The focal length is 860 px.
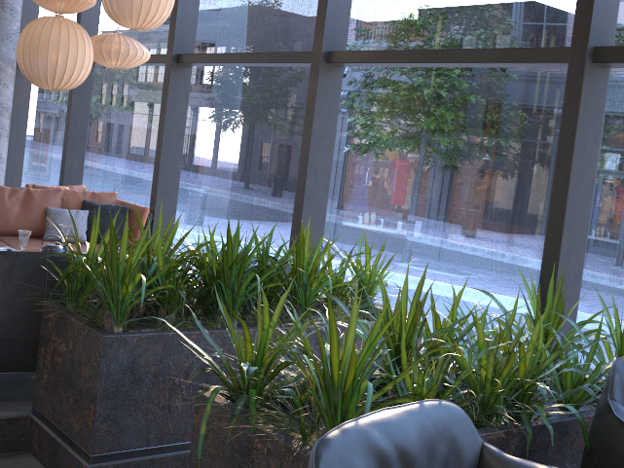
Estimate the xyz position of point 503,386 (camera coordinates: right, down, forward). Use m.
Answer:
(0.70, 0.56, 3.13)

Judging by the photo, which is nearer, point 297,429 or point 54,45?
point 297,429

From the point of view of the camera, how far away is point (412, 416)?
7.67ft

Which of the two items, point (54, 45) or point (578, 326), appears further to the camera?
point (54, 45)

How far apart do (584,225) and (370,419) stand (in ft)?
7.33

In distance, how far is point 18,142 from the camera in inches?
411

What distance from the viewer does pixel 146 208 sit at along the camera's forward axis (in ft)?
23.8

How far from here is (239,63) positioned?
646cm

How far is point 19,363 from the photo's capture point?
429 cm

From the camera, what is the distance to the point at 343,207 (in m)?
5.62

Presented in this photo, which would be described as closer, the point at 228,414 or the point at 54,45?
the point at 228,414

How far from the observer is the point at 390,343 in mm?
3184

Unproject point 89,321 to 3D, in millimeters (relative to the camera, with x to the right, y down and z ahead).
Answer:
(-962, 377, 3834)

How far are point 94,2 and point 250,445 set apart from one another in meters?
4.17

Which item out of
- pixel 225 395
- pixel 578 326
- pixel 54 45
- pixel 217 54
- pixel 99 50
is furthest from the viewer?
pixel 217 54

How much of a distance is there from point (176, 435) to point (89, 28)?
602cm

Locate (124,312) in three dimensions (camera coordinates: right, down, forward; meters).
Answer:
(-0.78, 0.33, 3.69)

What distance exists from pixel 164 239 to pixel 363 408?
1902 millimetres

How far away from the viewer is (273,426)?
2.55m

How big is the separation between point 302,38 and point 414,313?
3.22m

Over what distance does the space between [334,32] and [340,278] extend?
6.03ft

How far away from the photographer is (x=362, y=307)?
4.71 meters

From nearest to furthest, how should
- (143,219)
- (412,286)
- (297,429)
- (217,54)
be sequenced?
(297,429)
(412,286)
(217,54)
(143,219)
